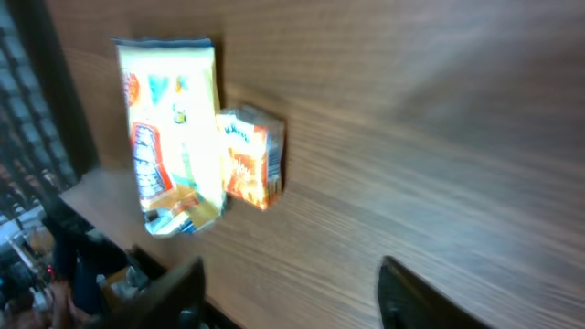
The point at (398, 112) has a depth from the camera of 177mm.
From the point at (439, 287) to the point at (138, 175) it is 273mm.
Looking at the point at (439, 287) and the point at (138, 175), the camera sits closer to the point at (439, 287).
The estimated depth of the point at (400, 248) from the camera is 212mm.
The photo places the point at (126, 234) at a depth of 569mm.
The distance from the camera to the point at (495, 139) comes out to 152mm.
